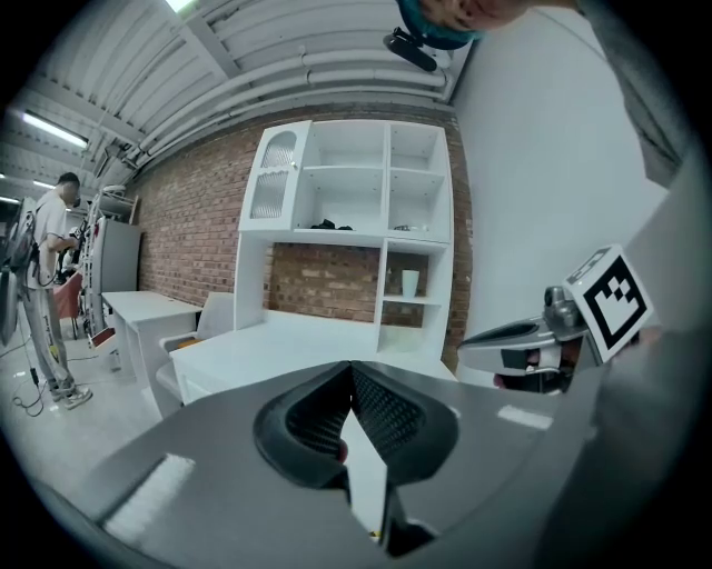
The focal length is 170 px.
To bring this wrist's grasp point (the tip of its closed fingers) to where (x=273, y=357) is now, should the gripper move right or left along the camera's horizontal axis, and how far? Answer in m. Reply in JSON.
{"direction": "left", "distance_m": 0.309}

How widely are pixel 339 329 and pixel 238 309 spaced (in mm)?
543

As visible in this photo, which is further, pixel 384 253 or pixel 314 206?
pixel 314 206

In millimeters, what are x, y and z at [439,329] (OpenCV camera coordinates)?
(360, 197, 651)

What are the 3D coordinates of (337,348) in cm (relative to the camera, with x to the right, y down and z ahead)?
(-7.5, 28.7, 70.5)

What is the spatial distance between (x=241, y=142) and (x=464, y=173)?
6.011 feet

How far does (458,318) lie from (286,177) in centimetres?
123.5

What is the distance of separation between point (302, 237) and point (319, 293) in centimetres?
36.5

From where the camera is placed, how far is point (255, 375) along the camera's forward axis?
1.403 feet

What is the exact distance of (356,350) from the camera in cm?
69.9

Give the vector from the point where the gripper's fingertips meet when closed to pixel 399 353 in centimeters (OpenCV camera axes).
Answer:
(18.6, 25.3, 56.8)

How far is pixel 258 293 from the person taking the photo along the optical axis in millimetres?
911

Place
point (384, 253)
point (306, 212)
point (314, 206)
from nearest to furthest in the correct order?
point (384, 253) < point (306, 212) < point (314, 206)

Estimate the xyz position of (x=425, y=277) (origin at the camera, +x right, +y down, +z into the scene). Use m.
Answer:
(0.415, -0.034, 0.941)

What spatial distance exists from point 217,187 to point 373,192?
132.2cm

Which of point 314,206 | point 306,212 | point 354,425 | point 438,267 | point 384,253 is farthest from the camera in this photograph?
point 314,206

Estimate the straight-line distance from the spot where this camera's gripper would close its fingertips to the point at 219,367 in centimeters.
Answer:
57.4

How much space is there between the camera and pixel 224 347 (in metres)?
0.545

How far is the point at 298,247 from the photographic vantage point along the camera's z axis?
3.299 feet

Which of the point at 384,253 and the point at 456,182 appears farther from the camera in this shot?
the point at 456,182

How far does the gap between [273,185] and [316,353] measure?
2.626ft

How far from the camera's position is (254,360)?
50.6 centimetres

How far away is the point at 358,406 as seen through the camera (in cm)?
9.5

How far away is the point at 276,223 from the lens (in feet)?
2.233

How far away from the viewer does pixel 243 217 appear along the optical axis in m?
0.703

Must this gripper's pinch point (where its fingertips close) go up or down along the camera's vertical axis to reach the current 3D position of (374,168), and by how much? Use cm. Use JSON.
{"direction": "up", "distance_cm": 56.4}

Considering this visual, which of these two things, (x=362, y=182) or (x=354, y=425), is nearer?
(x=354, y=425)
